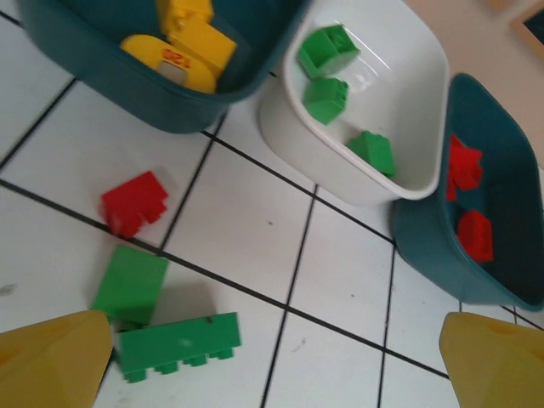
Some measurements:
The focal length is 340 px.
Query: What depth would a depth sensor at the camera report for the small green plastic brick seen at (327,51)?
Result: 0.307 m
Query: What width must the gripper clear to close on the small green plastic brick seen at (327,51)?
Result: 0.055 m
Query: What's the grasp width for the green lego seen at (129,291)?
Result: 0.031 m
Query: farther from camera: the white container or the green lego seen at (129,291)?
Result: the white container
